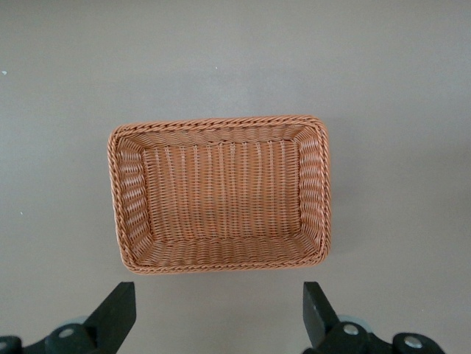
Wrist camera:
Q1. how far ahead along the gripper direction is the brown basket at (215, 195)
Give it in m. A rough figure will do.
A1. 0.34 m.

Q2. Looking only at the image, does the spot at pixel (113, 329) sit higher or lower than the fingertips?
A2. Lower.

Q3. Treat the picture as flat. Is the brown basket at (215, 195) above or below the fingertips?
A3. Above.

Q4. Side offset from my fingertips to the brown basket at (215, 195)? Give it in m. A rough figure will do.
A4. Left 0.03 m.

